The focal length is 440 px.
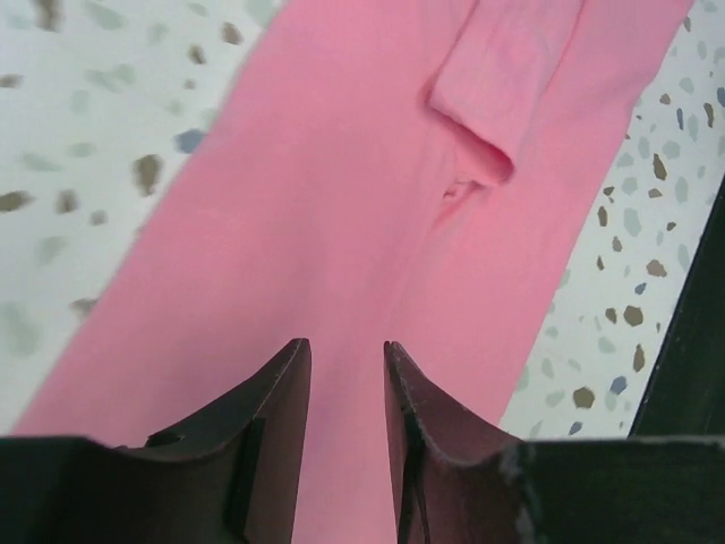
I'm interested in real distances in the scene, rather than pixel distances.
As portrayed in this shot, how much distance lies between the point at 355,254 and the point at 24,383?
0.159m

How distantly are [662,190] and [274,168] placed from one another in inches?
11.05

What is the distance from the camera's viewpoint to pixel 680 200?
12.89 inches

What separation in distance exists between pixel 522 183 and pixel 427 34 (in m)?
0.105

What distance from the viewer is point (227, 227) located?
8.44 inches

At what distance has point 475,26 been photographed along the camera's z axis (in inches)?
10.43

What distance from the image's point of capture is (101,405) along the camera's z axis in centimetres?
19.4

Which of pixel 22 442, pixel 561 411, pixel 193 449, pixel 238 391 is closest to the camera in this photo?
pixel 22 442

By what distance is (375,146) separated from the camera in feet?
0.796

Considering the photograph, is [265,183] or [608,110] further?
[608,110]

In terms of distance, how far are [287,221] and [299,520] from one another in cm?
15.3

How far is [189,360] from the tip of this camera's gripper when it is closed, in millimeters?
98

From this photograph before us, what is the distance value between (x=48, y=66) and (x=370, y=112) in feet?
0.491

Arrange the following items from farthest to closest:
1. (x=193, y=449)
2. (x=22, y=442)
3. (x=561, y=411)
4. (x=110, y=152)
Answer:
(x=561, y=411)
(x=110, y=152)
(x=193, y=449)
(x=22, y=442)

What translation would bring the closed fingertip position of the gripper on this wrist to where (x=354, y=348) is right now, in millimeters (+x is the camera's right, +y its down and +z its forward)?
(0, 14, 88)

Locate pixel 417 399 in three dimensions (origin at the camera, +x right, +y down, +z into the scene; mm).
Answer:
(10, 26, 93)

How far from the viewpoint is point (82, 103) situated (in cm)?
19.4

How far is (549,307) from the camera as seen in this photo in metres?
0.283

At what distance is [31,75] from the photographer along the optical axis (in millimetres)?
187

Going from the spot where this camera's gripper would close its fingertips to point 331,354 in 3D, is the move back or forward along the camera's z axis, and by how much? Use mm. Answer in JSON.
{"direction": "forward", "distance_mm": 84}

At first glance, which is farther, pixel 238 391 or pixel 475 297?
pixel 475 297

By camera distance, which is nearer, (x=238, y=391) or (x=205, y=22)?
(x=238, y=391)

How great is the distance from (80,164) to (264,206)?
81mm

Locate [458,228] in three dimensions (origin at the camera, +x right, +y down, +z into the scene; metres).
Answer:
(0.052, -0.028, 0.260)

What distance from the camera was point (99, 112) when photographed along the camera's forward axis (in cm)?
19.6

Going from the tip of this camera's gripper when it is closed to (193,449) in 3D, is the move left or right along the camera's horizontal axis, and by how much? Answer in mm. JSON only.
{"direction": "left", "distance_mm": 17}

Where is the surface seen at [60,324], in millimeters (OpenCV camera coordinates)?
(-134, 21, 190)
